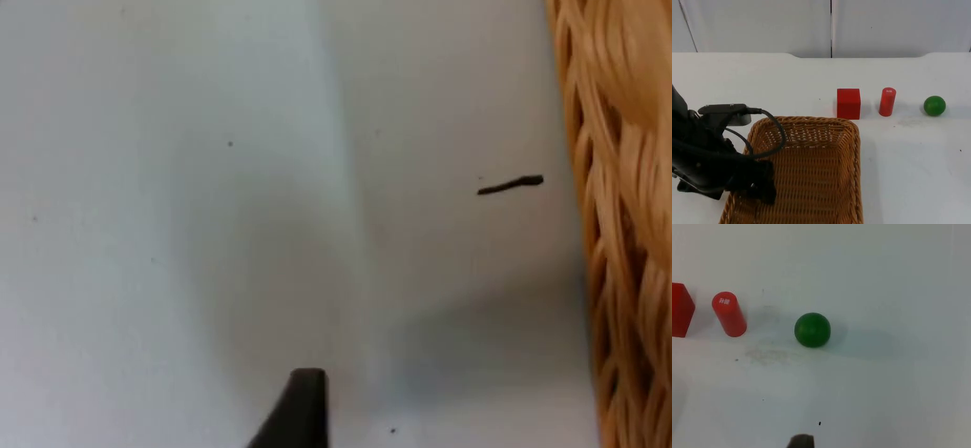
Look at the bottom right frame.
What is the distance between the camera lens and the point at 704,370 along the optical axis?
47.1 centimetres

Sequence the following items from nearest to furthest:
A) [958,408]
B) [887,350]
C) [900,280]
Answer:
1. [958,408]
2. [887,350]
3. [900,280]

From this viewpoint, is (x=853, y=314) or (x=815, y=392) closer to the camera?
(x=815, y=392)

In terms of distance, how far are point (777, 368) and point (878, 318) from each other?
5.86 inches

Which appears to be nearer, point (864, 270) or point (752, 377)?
point (752, 377)

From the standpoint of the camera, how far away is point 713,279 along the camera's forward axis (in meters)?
0.542

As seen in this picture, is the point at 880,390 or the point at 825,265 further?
the point at 825,265

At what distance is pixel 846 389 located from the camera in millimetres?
455

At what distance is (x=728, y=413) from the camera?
1.451ft

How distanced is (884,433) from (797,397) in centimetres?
11.0

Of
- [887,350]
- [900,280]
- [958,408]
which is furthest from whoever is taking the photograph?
[900,280]

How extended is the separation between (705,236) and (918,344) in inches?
13.63

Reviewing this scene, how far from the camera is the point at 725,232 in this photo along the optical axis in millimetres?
586

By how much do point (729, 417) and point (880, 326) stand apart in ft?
0.719

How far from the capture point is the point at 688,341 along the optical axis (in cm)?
49.2

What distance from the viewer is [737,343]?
49.0cm

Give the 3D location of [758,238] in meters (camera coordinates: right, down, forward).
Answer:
(-0.093, -0.143, 0.580)

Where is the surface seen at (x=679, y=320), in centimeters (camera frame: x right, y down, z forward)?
(-17.2, -1.8, 47.6)

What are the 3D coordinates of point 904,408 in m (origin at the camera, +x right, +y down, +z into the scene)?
(0.097, 0.084, 0.442)

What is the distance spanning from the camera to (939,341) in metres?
0.487

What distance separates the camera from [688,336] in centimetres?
49.6

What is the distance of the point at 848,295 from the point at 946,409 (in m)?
0.198
